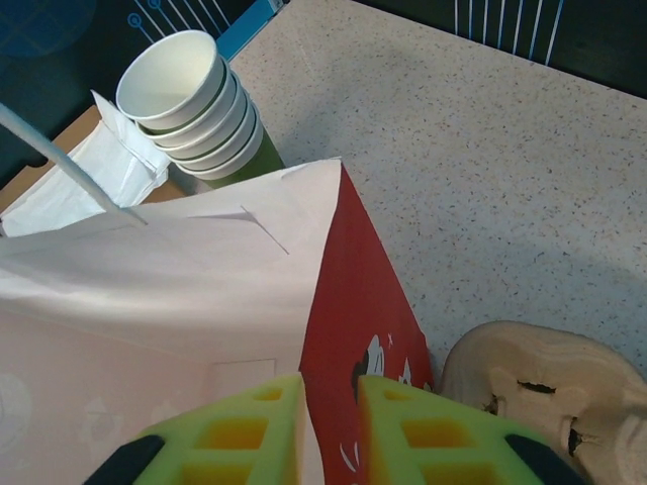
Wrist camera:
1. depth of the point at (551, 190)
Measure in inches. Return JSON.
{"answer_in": 13.7}
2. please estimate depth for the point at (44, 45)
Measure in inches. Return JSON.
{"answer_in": 18.7}
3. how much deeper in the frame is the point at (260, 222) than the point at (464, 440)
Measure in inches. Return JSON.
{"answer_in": 2.6}
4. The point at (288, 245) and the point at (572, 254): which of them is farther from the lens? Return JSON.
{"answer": "point at (572, 254)"}
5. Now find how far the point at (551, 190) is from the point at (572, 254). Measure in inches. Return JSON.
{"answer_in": 2.4}
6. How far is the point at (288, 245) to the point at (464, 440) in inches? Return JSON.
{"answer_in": 3.6}
